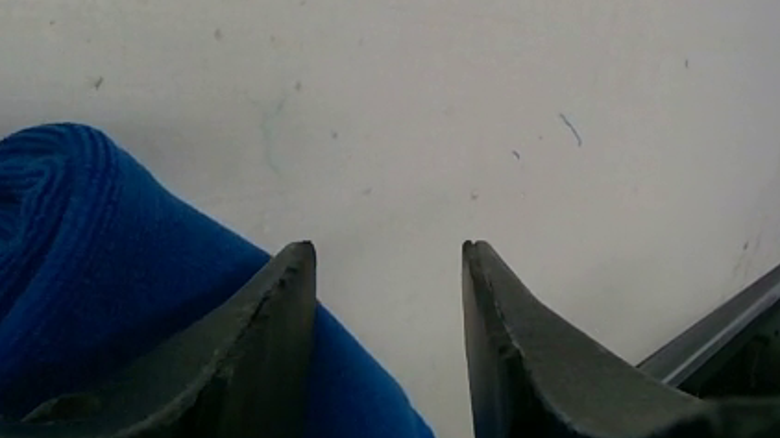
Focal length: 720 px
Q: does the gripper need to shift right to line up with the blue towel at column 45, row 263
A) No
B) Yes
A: A
